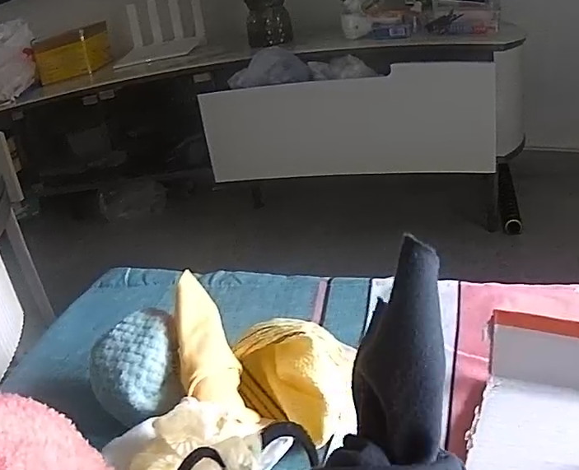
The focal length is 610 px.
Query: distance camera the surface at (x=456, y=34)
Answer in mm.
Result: 1223 millimetres
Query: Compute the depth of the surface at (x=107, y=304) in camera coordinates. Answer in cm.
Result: 53.4 centimetres
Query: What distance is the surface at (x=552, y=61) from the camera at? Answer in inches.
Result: 55.8 inches
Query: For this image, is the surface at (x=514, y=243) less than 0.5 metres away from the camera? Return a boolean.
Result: false
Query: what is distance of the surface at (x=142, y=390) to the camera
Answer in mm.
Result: 343 millimetres
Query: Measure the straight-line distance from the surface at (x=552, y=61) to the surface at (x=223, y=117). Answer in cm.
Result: 82.1 centimetres
